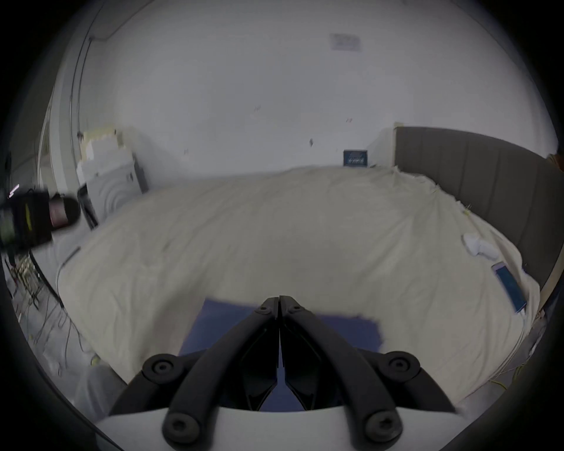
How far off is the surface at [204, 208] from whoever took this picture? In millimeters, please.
551
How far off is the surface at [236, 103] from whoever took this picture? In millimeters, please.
909
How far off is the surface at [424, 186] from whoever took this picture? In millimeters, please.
524
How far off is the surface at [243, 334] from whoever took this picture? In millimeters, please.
62
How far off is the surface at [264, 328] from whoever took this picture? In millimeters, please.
72
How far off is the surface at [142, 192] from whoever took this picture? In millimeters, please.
1006
